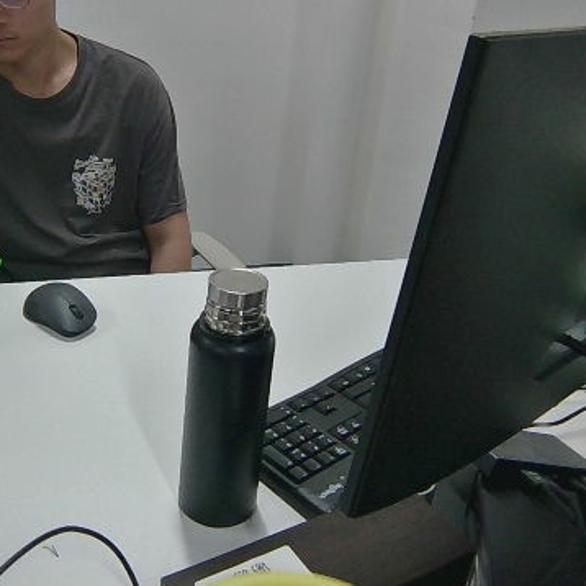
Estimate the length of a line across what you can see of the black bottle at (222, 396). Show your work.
Real size ≈ 6.6 cm
Edges: (187, 394), (267, 400)
Size in pixels = √((267 - 187)² + (400 - 394)²) = 80 px
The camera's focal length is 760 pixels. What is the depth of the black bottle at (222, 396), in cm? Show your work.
Depth = focal length · real size / size in pixels = 760 · 6.6 / 80 = 62.7 cm
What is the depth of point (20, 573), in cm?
59.9
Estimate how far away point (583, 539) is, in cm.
61.8
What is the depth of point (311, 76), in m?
2.373
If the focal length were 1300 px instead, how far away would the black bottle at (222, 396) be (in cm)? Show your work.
Depth = focal length · real size / size in pixels = 1300 · 6.6 / 80 = 107.2 cm
